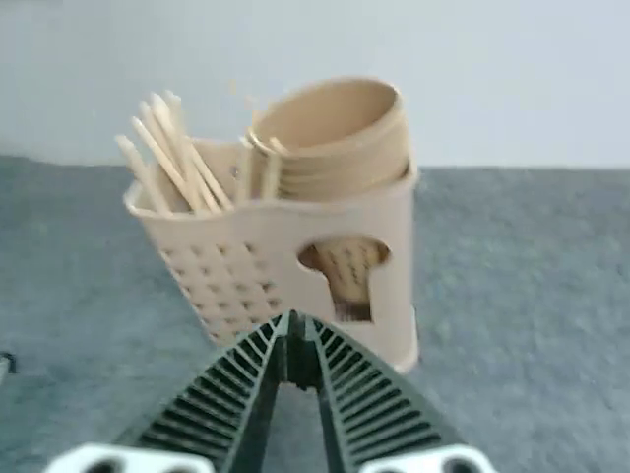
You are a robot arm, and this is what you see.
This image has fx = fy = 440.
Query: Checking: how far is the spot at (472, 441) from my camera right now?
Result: 268 mm
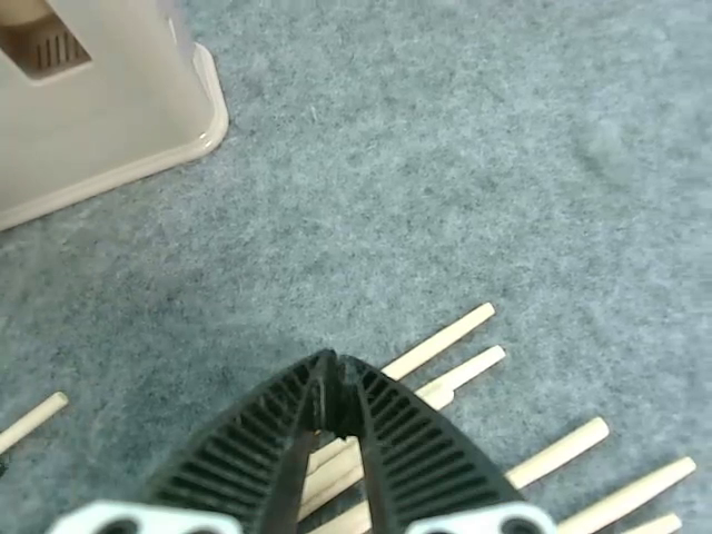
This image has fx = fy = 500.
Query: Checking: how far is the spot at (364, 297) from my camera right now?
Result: 179 mm
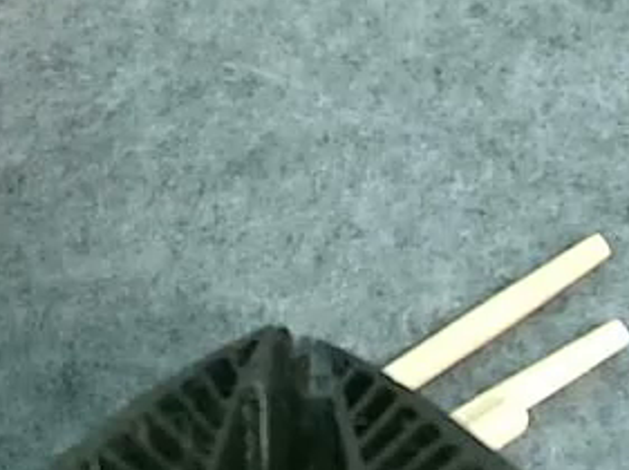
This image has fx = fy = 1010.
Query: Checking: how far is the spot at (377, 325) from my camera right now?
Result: 172 mm
